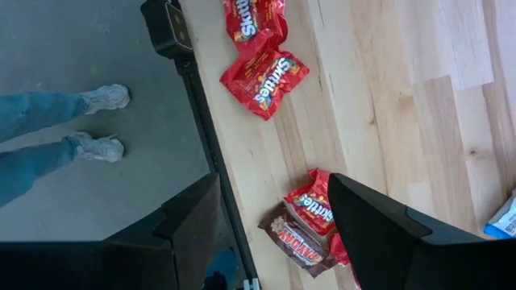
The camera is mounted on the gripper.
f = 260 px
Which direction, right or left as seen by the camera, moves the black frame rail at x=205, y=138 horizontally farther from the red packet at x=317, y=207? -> left
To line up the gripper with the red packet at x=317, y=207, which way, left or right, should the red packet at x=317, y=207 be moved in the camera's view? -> left
